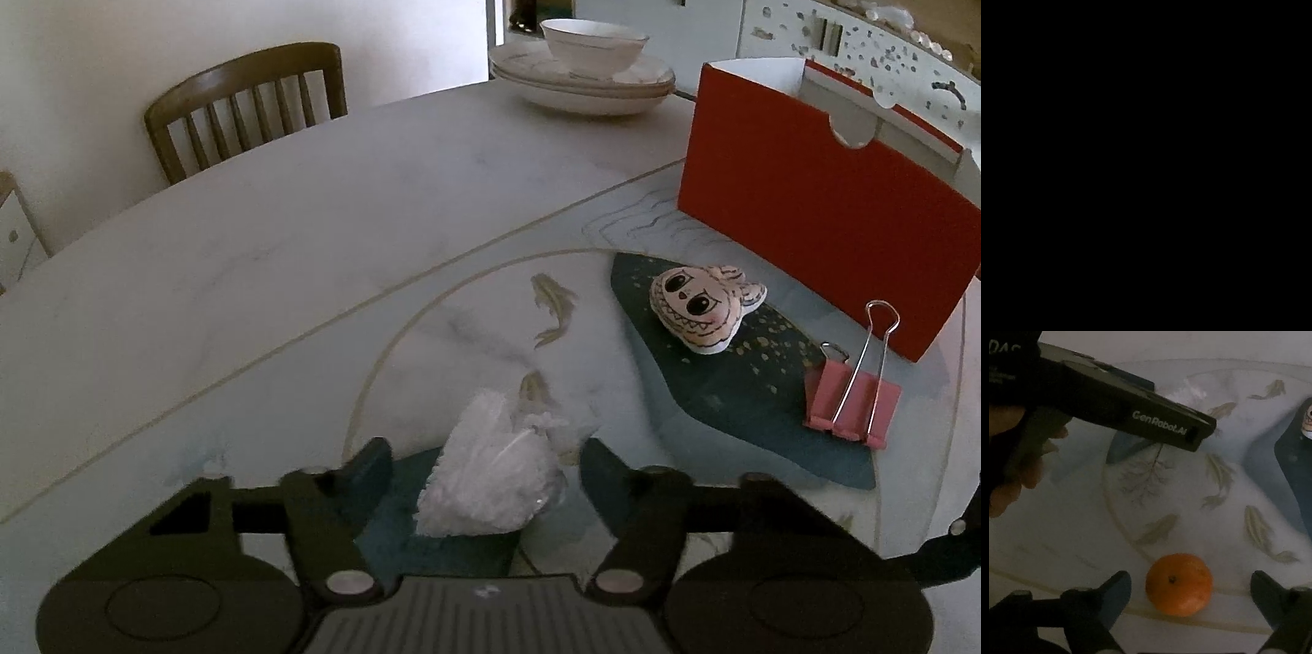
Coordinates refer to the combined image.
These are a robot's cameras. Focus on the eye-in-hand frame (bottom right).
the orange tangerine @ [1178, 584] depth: 140 mm
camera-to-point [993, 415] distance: 115 mm
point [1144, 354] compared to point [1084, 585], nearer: Point [1084, 585]
